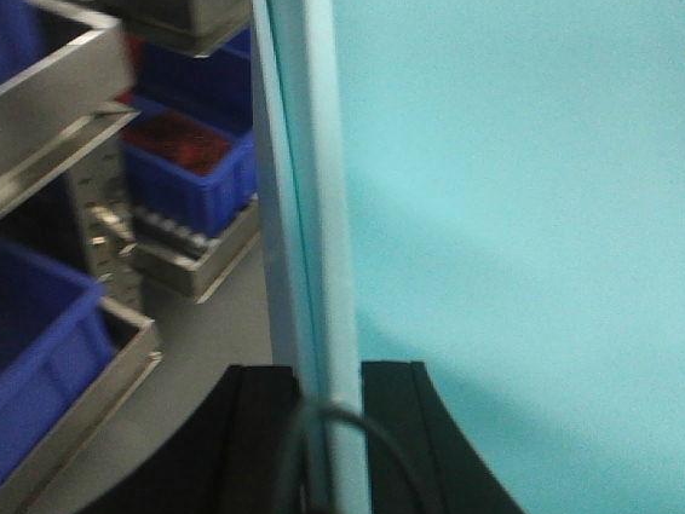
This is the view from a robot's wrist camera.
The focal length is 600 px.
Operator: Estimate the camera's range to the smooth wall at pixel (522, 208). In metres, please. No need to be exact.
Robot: 0.21 metres.
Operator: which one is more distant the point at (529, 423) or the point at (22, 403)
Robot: The point at (22, 403).
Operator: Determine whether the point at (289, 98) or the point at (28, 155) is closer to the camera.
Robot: The point at (289, 98).
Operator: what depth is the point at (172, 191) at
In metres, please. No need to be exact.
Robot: 1.07 metres.
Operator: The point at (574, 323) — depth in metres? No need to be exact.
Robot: 0.20 metres.
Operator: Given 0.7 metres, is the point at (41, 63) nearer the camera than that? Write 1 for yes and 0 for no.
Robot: 1
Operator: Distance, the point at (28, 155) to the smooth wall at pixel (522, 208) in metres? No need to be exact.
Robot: 0.49 metres.
